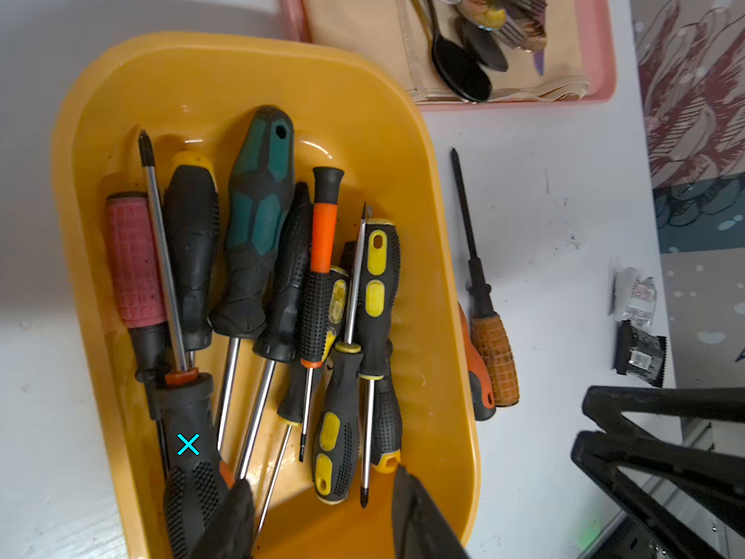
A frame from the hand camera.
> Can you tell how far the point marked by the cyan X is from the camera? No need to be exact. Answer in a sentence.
From the lens, the point marked by the cyan X is about 159 mm away.
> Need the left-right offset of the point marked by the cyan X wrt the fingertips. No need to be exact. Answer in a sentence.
Laterally, the point marked by the cyan X lies away from the gripper tips by 57 mm left.
